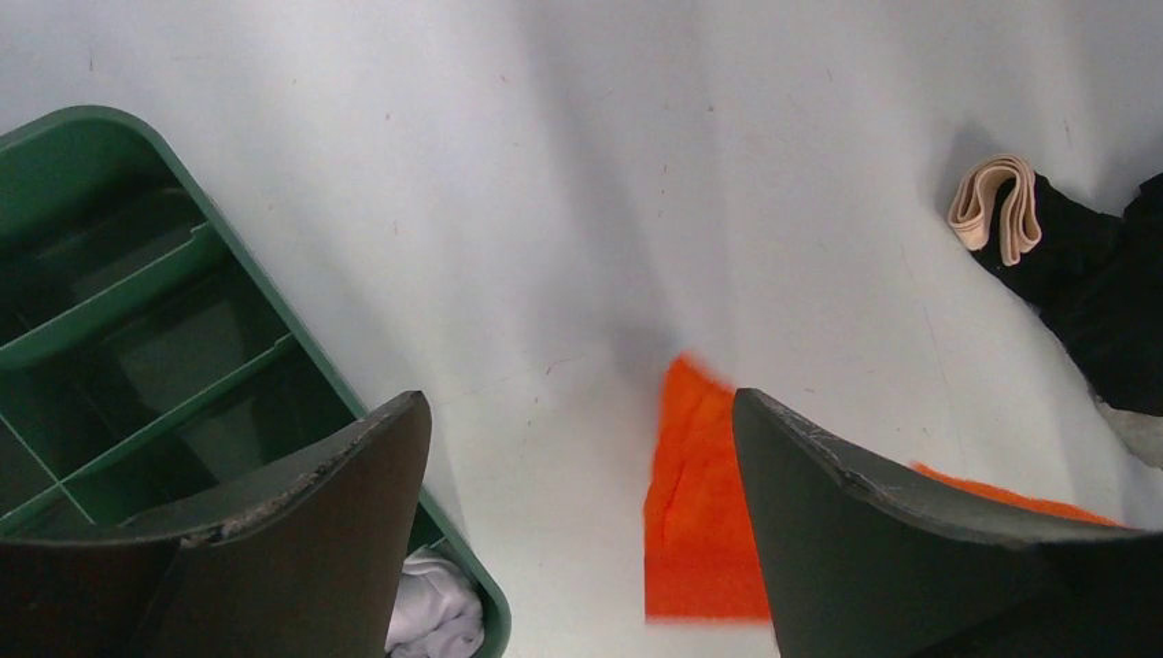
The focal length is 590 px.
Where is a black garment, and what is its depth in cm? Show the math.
Location: (1071, 252)
Edge pixels: (1016, 292), (1068, 198)
Size in the image = √((1068 - 1016)² + (292 - 198)²) = 107 px
True size ≈ 8.7 cm
Depth = focal length × true size / size in the image = 590 × 8.7 / 107 = 48.0 cm
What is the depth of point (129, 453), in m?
0.29
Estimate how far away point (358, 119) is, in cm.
35.0
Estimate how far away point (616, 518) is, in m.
0.39
